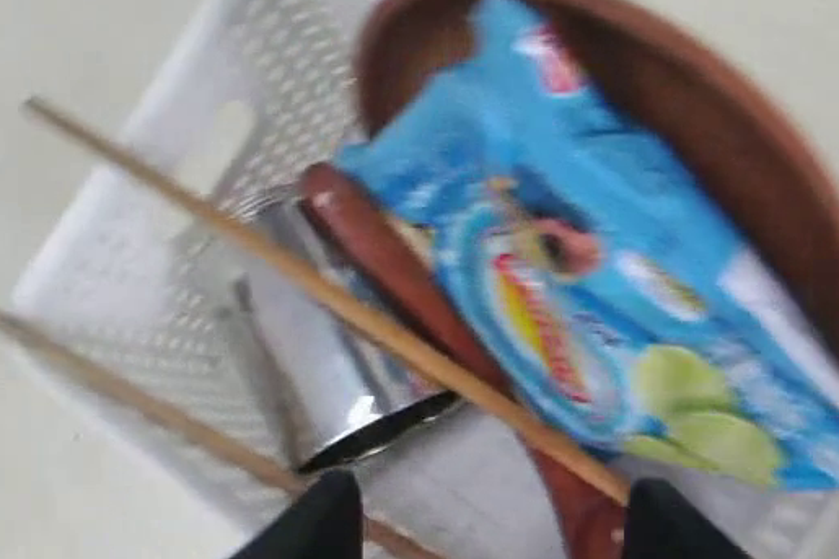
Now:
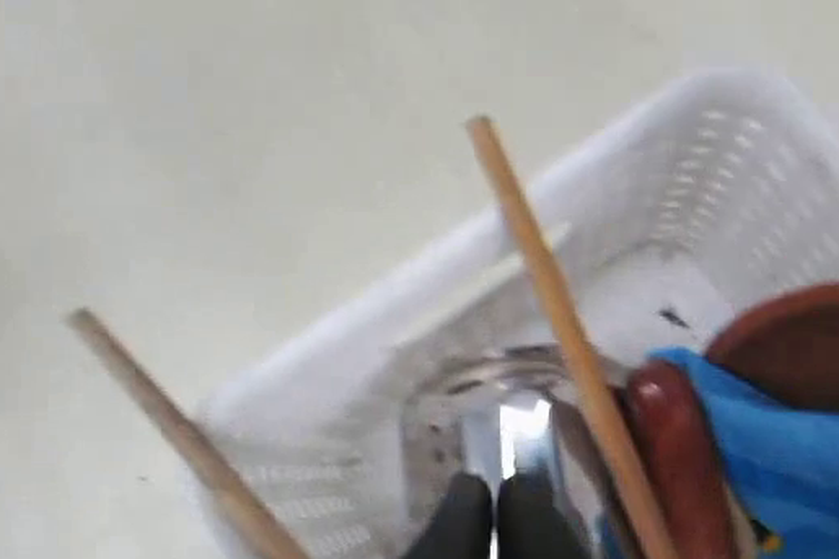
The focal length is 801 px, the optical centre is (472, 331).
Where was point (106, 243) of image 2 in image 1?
[1, 273]
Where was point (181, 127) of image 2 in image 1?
[24, 167]
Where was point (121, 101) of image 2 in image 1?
out of view
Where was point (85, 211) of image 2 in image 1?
out of view
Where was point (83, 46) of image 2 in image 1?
out of view
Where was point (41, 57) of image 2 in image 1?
out of view
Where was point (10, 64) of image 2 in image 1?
out of view
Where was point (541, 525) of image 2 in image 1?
on the gripper
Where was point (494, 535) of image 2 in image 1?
on the gripper
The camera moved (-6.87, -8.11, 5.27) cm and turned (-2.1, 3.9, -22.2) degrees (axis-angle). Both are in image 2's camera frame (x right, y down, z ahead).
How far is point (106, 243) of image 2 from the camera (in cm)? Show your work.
Same point in image 1: (1, 273)
Lens distortion: small
With the camera's turn undone = (1, 273) rotated by (2.1, -3.9, 22.2) degrees = (-12, 48)
Parallax in y = 48 − 243 = -195 px
Pixels from centre = 48 − 331 = -283 px
Depth = (focal length × move down − pixels from centre × move ahead) / parallax = (801 × (-8.11) − (-283) × 5.27) / (-195) = (-6496.11 − (-1491.41)) / (-195) = -5004.7 / (-195) = 25.7 cm
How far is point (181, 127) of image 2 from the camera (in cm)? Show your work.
Same point in image 1: (24, 167)
Lens distortion: small
With the camera's turn undone = (24, 167) rotated by (2.1, -3.9, 22.2) degrees = (52, -47)
Parallax in y = -47 − 127 = -174 px
Pixels from centre = -47 − 331 = -378 px
Depth = (focal length × move down − pixels from centre × move ahead) / parallax = (801 × (-8.11) − (-378) × 5.27) / (-174) = (-6496.11 − (-1992.06)) / (-174) = -4504.05 / (-174) = 25.9 cm
